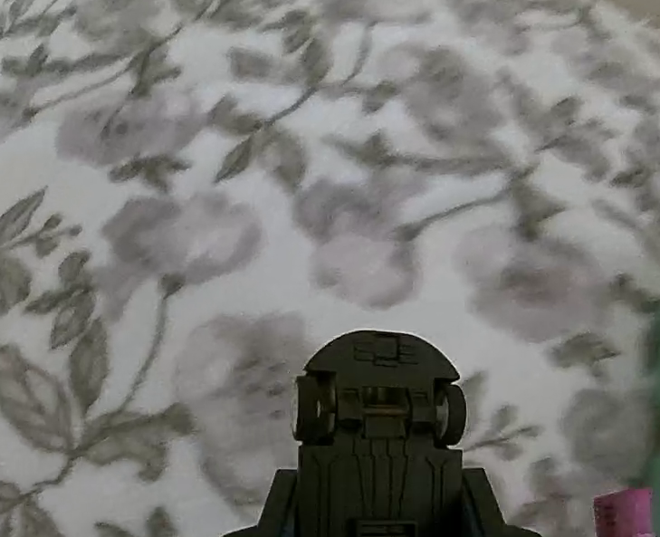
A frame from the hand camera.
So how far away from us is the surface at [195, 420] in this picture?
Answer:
approximately 20.0 centimeters
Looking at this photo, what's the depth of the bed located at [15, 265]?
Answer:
approximately 22.1 centimeters
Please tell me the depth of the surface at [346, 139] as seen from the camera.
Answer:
approximately 26.8 centimeters
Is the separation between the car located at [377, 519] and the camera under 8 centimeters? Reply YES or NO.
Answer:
NO
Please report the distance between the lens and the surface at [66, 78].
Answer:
approximately 27.6 centimeters
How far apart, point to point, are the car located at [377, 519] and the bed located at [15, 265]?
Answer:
approximately 20.0 centimeters
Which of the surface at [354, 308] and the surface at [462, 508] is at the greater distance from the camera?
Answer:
the surface at [354, 308]
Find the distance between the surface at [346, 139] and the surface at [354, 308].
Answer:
approximately 8.9 centimeters
